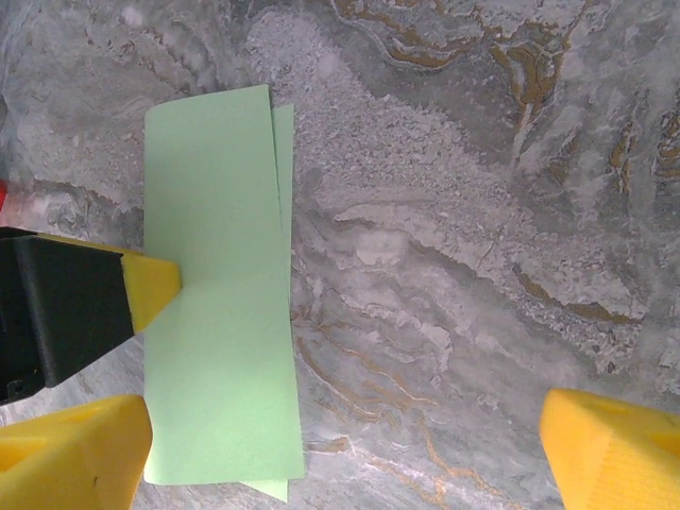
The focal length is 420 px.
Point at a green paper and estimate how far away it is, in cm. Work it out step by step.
Position in the image: (220, 392)
Edges: (224, 92), (224, 481)
Span in pixels = 481 - 92 = 389 px
Physical span: about 21.8 cm
Distance = focal length * physical span / span in pixels = 420 * 21.8 / 389 = 23.5 cm
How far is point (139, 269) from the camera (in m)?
0.182
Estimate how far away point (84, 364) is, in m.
0.167
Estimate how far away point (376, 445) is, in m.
0.173
